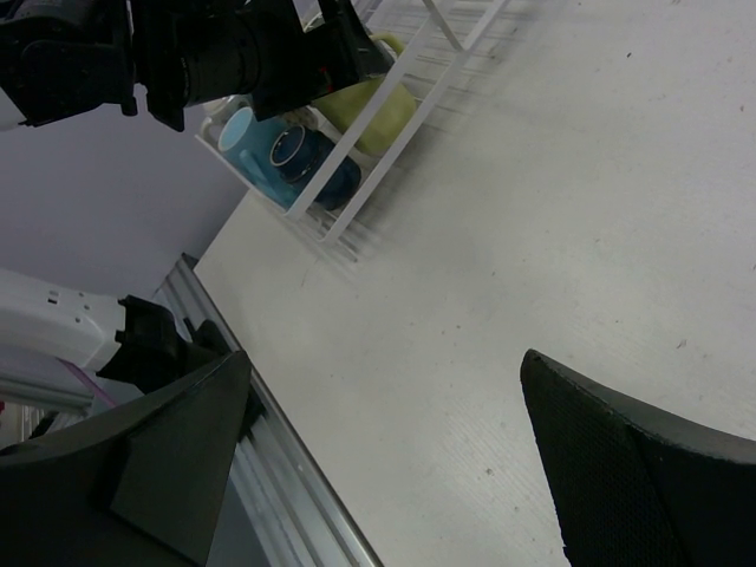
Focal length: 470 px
Input: If a tag for the gripper must sit beside it facing away from the light blue cup at (245, 142), should it go on the gripper's left or right side?
Output: right
Input: Gripper yanks the light blue cup at (245, 142) sideways, camera view: which way does it go, left or right?
Output: right
